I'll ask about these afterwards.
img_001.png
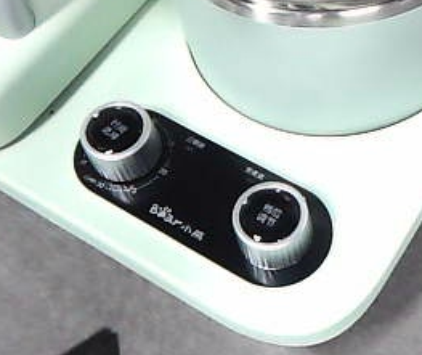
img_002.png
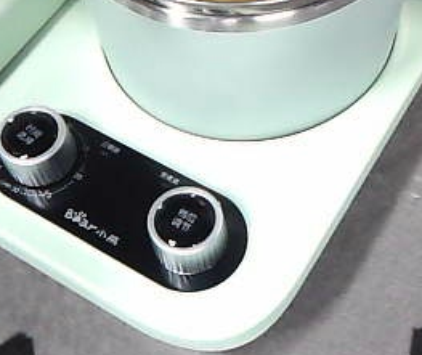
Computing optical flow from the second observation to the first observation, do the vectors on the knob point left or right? right
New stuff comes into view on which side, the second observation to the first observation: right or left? left
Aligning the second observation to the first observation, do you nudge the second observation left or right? right
